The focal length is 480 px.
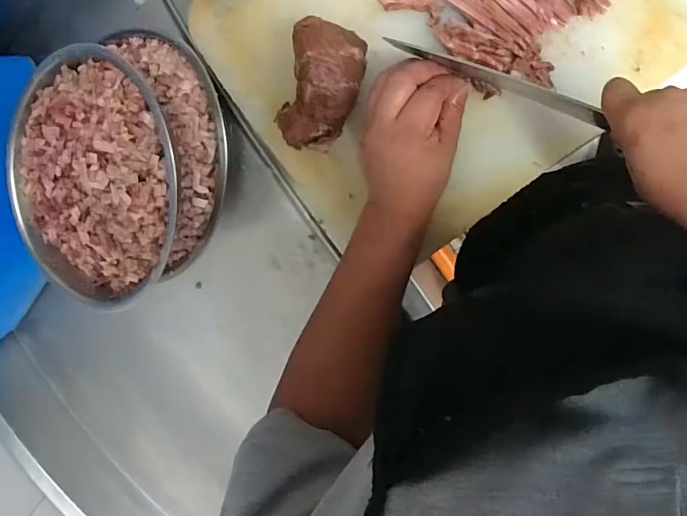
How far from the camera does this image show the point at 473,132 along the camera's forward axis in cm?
38.5

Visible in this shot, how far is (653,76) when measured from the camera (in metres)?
0.317

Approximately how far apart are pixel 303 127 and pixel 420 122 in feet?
0.356

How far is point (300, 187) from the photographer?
454mm

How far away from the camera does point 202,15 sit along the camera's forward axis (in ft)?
1.350

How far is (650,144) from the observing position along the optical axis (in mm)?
203

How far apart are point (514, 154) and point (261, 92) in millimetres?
237

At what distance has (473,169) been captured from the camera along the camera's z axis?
0.393 m

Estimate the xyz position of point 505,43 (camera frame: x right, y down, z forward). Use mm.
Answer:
(123, -172, 339)

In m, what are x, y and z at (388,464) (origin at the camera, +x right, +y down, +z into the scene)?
(0.016, 0.099, 0.217)

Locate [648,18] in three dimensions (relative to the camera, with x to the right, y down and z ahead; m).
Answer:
(0.244, -0.199, 0.302)

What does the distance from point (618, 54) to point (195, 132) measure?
1.235 feet

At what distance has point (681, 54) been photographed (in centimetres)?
30.2

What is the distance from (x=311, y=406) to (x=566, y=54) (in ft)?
1.153

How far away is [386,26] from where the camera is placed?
37.3 cm

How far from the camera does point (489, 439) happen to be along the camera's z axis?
0.207 metres
